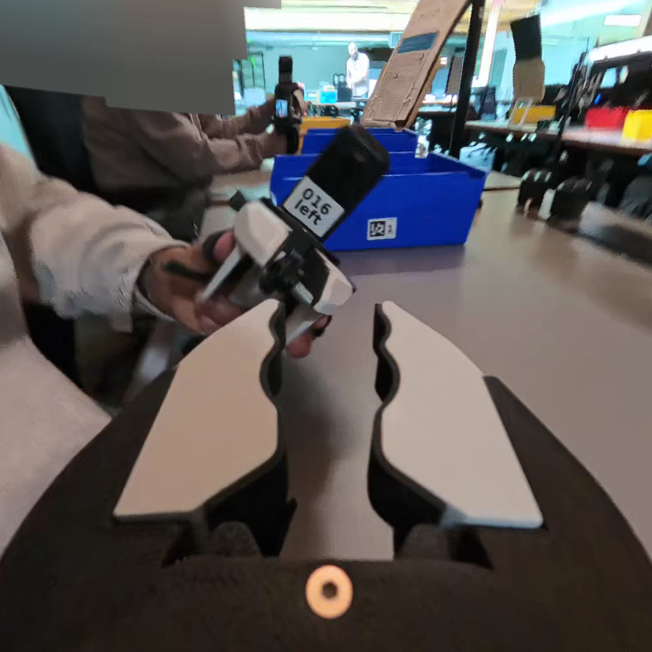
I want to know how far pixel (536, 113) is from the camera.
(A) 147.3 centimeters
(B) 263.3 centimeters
B

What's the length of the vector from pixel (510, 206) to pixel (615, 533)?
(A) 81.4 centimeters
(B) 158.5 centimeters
A

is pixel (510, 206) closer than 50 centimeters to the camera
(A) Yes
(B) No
B

